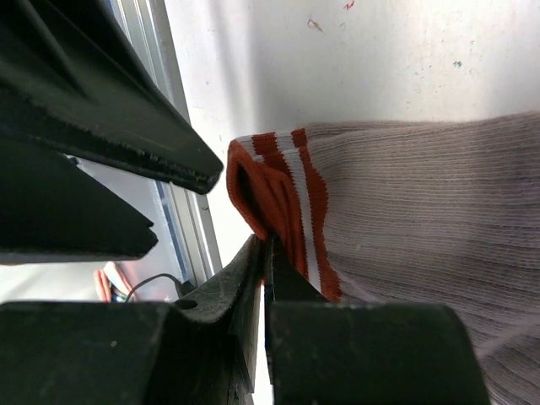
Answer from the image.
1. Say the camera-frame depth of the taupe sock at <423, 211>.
9.4cm
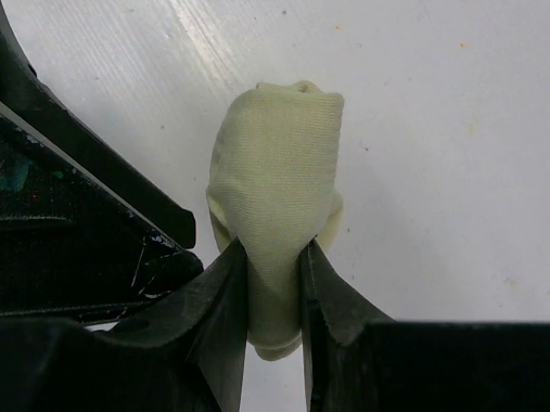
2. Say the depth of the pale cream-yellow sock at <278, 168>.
11.3cm
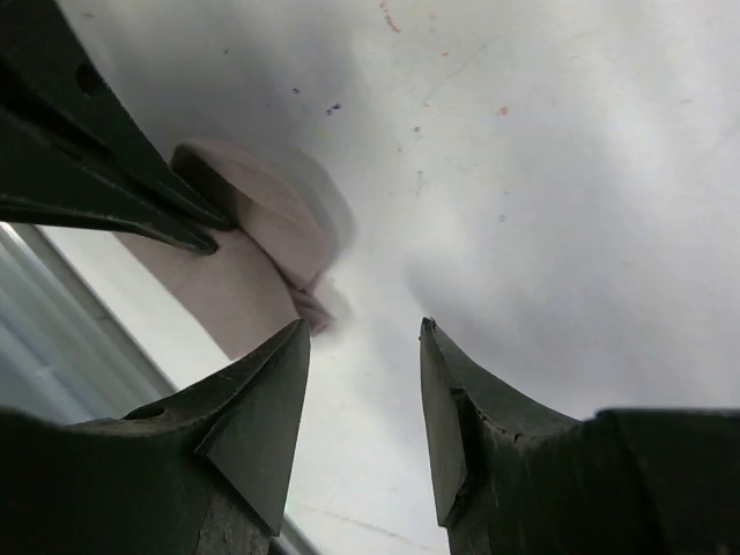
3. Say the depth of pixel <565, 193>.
16.6cm
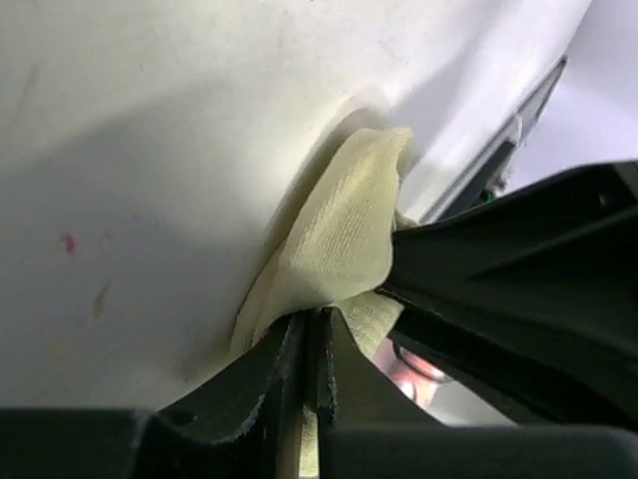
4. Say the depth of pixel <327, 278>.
13.1cm
